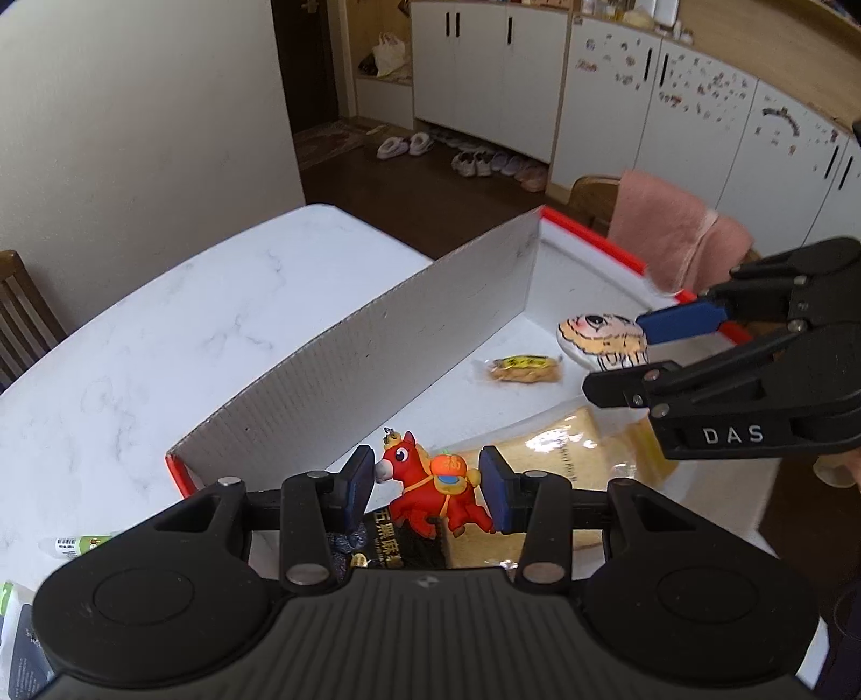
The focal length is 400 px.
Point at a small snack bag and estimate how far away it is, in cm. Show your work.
Pixel: (524, 370)
Edges: (488, 369), (559, 369)
Size in the image = 559 - 488 = 71 px
Actual size ≈ 5.5 cm
Distance = focal length · actual size / size in the image = 400 · 5.5 / 71 = 31.0 cm
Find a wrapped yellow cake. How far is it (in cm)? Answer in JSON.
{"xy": [571, 457], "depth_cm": 20.6}
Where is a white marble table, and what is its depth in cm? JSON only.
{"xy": [161, 334], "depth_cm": 34.4}
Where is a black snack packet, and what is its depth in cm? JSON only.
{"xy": [399, 544], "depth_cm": 19.9}
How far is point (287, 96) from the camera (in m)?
2.25
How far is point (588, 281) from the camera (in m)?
0.27
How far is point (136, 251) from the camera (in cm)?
89.1
